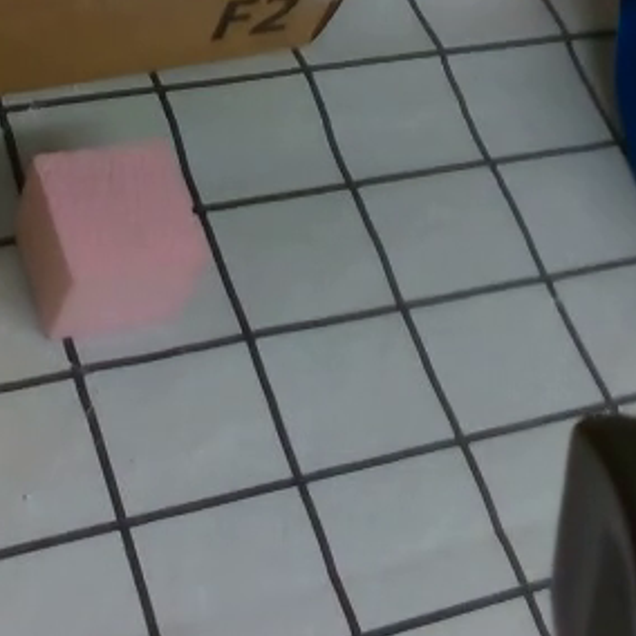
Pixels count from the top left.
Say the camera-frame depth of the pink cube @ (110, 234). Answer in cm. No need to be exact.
33 centimetres.
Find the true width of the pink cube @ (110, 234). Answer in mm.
47 millimetres.
